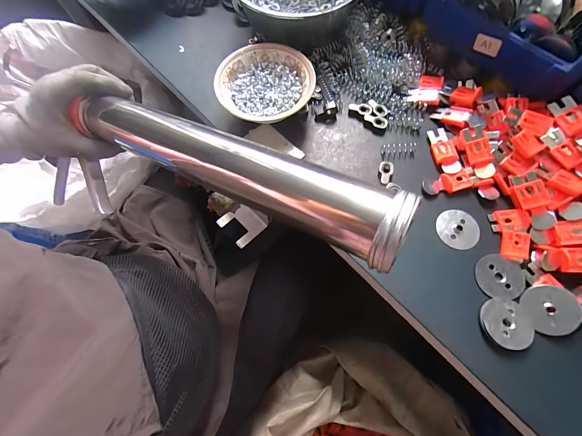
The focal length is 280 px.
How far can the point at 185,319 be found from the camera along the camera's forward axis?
35.0 cm

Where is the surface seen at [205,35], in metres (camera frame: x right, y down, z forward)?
(-0.134, -0.286, 0.434)

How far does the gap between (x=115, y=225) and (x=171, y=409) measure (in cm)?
32.7

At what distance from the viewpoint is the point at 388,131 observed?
361mm

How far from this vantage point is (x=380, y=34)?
1.302ft

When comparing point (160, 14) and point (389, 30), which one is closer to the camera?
point (389, 30)

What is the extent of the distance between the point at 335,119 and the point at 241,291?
11.05 inches

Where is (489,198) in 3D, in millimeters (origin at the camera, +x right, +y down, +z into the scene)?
(228, -23, 318)

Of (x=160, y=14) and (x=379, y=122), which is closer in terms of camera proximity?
(x=379, y=122)

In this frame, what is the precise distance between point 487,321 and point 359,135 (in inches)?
9.86

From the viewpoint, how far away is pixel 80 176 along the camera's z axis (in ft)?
1.503

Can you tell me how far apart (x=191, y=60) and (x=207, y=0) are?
0.122 m

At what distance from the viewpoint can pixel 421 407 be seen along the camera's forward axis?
18.35 inches

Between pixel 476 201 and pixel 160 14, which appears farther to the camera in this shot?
pixel 160 14

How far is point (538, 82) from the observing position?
12.46 inches

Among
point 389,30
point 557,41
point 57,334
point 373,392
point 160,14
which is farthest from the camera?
point 373,392

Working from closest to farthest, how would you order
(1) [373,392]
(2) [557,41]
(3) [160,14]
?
(2) [557,41], (3) [160,14], (1) [373,392]

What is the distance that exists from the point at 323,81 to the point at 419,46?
5.70 inches

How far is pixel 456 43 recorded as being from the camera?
14.71 inches

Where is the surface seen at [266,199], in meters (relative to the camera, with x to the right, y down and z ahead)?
(-0.020, -0.015, 0.221)

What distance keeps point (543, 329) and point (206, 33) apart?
57.5cm

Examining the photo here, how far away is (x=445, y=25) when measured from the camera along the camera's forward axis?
369 millimetres

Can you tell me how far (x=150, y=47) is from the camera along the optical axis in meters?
0.418
